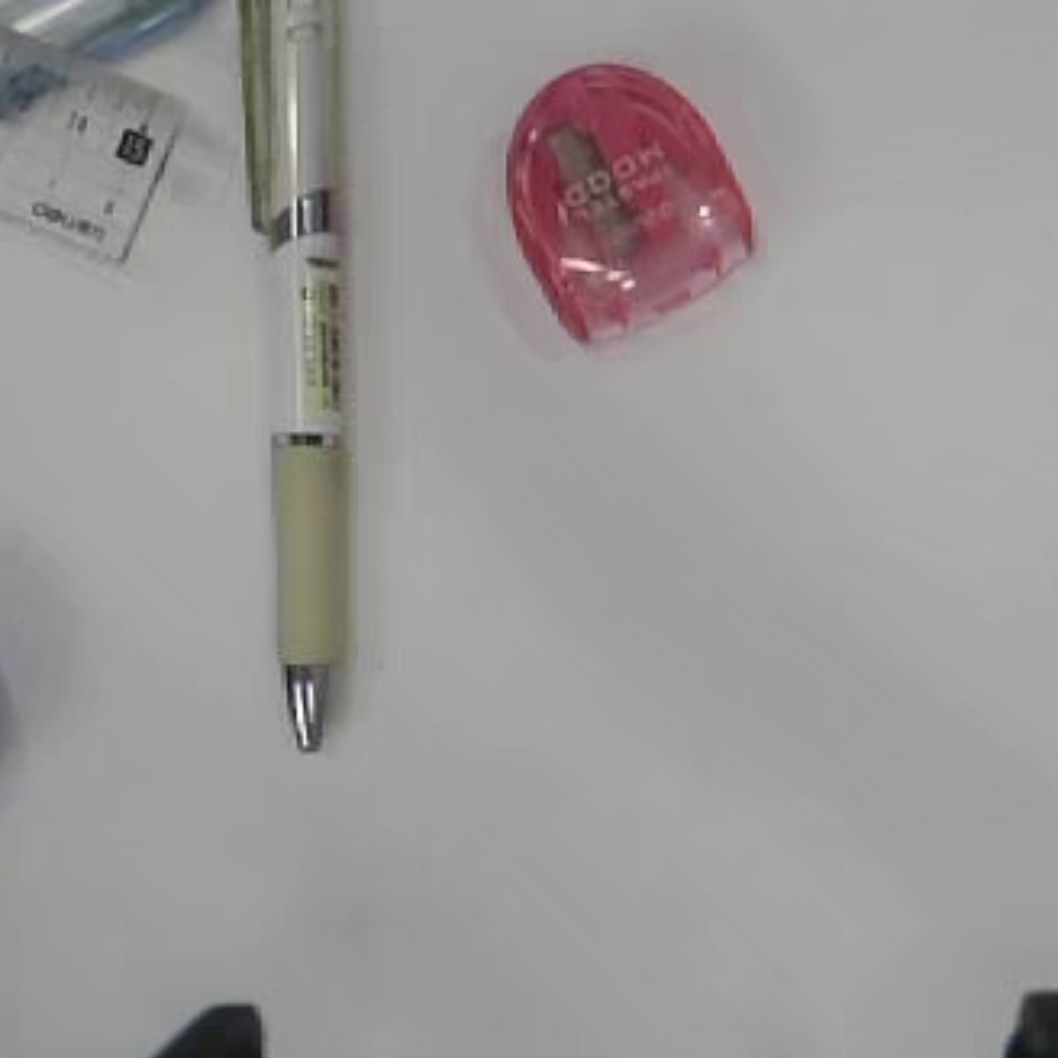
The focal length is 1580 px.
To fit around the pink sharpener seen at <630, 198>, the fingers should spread 0.038 meters.
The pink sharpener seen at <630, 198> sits 0.265 meters from the camera.
